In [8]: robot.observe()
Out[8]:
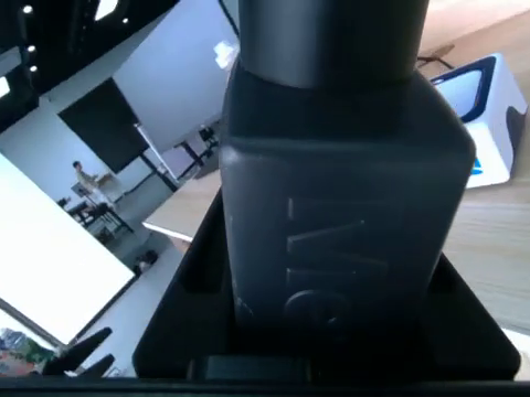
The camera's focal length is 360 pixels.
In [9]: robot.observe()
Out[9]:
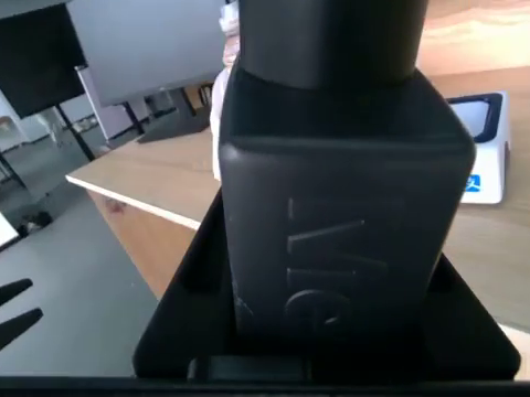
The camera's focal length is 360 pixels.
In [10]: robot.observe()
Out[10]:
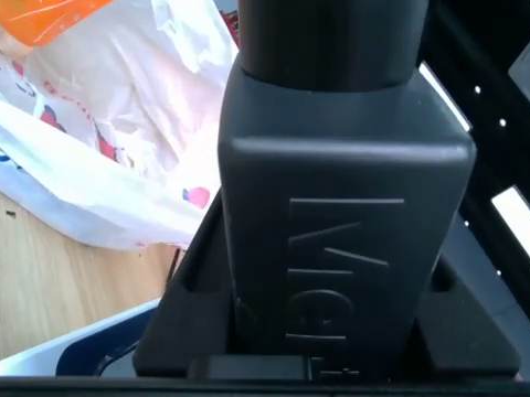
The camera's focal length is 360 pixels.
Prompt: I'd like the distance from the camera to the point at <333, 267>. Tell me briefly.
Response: The point at <333, 267> sits about 6.1 cm away.

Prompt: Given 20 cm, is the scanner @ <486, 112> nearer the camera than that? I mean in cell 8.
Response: no

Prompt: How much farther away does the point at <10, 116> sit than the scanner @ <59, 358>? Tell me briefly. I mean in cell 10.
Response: The gap is 7.2 cm.

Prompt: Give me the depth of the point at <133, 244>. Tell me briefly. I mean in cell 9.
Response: It's roughly 120.0 cm from the lens.

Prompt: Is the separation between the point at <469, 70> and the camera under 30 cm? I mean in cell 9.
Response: no

